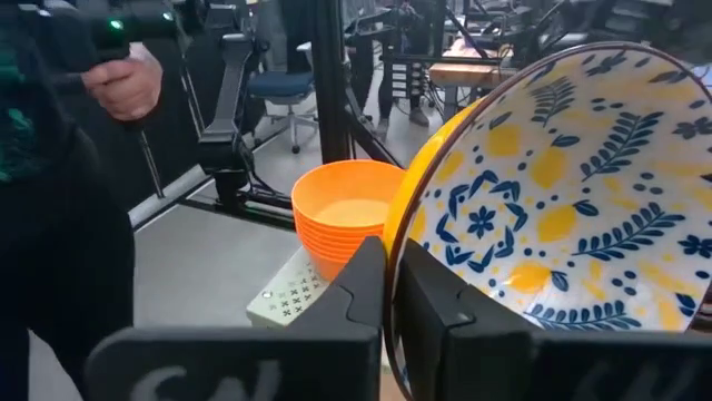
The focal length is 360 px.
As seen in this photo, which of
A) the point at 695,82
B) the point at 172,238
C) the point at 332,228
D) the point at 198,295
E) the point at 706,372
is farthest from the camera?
the point at 172,238

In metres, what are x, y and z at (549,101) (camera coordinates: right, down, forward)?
(0.066, -0.033, 0.121)

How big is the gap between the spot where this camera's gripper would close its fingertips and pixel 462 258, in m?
0.045

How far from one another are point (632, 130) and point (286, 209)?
2.099ft

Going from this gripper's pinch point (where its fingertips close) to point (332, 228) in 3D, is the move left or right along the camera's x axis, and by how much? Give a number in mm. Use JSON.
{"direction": "left", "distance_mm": 31}

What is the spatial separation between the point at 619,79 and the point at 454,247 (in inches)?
3.06

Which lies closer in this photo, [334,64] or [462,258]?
[462,258]

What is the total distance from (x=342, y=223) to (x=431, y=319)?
12.22 inches

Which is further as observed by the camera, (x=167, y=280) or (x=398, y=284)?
(x=167, y=280)

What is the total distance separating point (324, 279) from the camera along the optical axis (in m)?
0.362

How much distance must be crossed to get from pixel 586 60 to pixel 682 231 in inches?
3.14

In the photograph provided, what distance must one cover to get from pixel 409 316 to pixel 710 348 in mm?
58

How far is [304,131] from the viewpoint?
3252 mm

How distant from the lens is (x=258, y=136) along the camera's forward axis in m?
3.208

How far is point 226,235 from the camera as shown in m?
1.971

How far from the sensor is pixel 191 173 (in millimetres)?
2465

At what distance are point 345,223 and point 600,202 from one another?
0.854 feet

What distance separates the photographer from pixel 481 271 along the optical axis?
145 millimetres

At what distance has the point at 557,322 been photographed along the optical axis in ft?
0.473

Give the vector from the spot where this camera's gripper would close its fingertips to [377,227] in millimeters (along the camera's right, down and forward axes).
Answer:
(7, 4, 192)

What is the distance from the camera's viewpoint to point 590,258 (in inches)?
5.75

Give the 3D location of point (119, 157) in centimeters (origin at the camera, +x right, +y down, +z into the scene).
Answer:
(-133.9, -24.1, 200.6)

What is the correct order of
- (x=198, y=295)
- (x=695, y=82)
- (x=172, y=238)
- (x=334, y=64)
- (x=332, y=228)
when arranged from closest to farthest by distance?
(x=695, y=82)
(x=332, y=228)
(x=334, y=64)
(x=198, y=295)
(x=172, y=238)

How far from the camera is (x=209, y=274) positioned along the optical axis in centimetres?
170.9

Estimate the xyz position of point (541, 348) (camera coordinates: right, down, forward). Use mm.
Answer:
(19, 15, 36)

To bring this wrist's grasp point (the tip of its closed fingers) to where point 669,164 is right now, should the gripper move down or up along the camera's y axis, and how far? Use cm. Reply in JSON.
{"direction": "up", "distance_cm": 3.2}

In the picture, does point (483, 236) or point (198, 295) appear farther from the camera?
point (198, 295)
